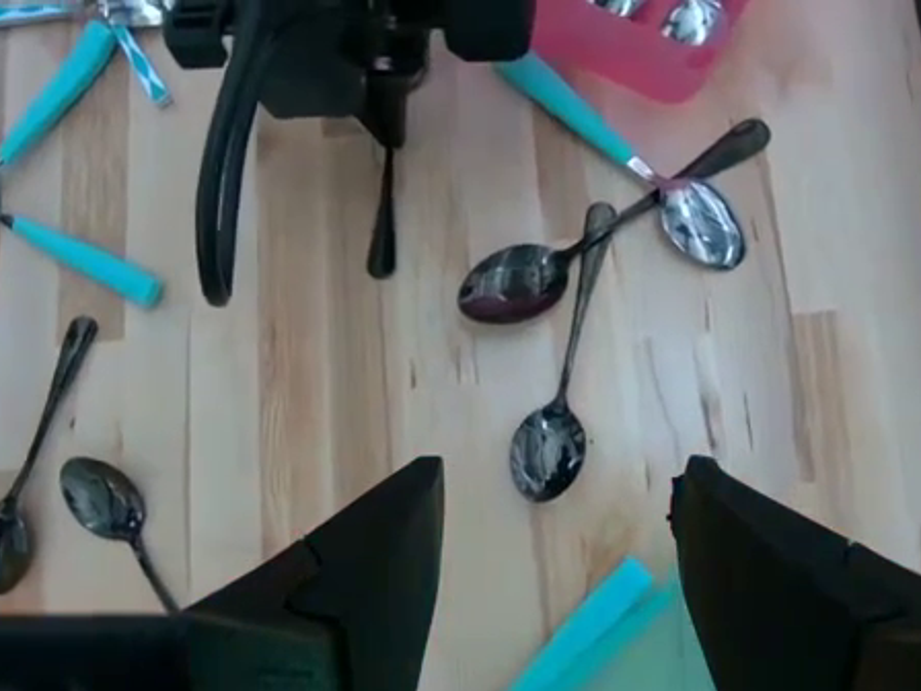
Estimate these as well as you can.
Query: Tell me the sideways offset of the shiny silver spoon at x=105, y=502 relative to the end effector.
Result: 9.1 in left.
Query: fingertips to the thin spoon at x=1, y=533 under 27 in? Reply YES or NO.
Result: YES.
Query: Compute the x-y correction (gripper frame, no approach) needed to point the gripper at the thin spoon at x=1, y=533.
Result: 11.8 in left, 6.6 in down.
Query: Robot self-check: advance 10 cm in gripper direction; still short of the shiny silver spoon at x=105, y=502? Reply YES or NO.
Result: YES.
